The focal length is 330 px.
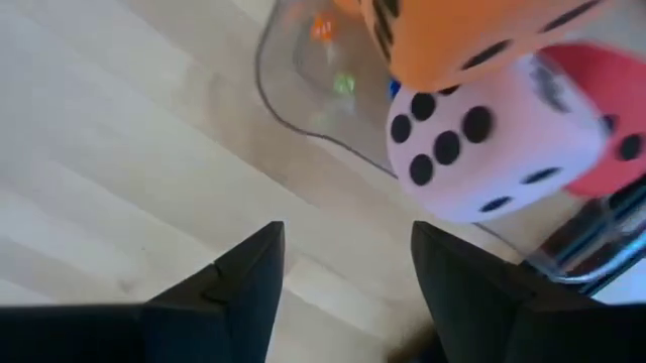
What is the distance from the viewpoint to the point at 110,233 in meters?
0.297

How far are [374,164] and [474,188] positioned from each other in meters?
0.134

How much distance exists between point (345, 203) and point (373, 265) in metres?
0.077

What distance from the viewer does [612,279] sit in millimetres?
344

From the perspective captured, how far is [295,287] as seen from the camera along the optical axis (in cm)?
33.1

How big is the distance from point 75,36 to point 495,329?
0.299m

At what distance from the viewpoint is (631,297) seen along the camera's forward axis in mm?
354

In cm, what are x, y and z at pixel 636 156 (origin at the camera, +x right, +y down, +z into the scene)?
(19.7, -1.6, 20.2)

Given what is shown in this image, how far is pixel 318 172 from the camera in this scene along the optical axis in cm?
28.3

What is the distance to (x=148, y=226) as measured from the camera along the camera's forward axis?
0.296 meters

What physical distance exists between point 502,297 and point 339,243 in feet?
0.834

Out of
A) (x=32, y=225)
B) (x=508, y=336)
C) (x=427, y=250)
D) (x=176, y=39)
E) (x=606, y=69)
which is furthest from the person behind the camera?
(x=32, y=225)

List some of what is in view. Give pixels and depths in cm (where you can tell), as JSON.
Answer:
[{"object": "pink die", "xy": [486, 151], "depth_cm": 14.5}, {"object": "clear tray", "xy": [274, 101]}]

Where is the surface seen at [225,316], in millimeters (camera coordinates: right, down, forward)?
(-17, 23, 56)

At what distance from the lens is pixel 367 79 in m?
0.253

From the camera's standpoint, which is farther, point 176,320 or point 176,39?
point 176,39

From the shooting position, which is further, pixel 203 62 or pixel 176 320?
pixel 203 62

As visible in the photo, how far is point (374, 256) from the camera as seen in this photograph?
1.058 feet
